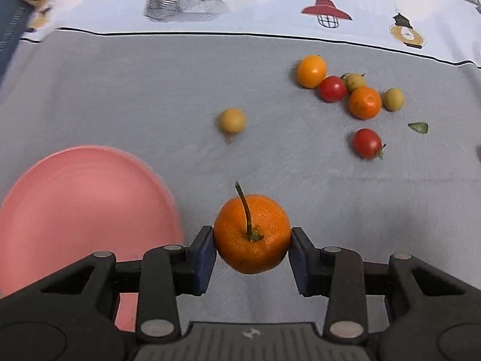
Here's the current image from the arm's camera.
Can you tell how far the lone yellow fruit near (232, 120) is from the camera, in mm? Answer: 340 mm
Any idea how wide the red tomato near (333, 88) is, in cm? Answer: 3.2 cm
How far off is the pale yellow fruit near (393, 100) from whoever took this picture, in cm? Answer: 37.4 cm
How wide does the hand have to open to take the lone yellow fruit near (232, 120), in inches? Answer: 1.3 in
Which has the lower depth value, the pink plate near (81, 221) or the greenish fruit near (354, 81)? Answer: the pink plate
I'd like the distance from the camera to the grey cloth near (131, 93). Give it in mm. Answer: 363 mm
